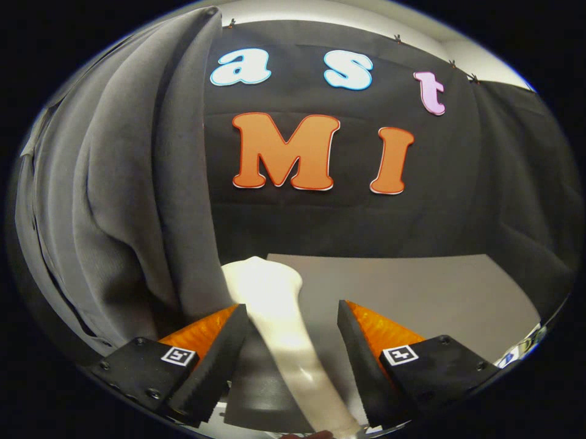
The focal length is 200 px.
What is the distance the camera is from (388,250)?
84.8 centimetres

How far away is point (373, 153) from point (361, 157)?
2.07 inches

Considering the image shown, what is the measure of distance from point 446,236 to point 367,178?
0.587m

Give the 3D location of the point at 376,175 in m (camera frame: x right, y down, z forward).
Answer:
(0.318, -0.198, 0.705)

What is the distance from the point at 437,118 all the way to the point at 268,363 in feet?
3.388

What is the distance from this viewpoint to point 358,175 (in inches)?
27.87

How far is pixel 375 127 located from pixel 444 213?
56.7 cm

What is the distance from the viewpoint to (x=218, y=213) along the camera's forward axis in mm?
769

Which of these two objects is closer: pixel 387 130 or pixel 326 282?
pixel 326 282

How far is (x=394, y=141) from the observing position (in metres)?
0.645

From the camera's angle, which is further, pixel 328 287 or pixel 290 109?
pixel 290 109

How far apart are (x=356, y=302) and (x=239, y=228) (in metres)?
0.630

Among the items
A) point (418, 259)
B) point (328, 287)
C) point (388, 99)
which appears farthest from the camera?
point (388, 99)

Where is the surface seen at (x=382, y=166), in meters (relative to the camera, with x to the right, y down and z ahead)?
(0.341, -0.238, 0.690)

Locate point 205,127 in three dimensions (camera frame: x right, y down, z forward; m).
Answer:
(-0.326, -0.396, 0.622)

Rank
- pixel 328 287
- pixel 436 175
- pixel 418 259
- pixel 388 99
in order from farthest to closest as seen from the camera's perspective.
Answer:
pixel 436 175
pixel 388 99
pixel 418 259
pixel 328 287

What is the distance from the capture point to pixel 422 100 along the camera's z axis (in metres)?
0.555

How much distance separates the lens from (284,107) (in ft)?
1.966

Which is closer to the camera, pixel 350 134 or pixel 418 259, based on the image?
pixel 418 259

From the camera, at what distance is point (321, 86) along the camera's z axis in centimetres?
56.4

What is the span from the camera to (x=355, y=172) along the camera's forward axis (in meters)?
0.703

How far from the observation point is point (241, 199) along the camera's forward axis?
2.442 ft

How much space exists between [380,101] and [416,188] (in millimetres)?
437
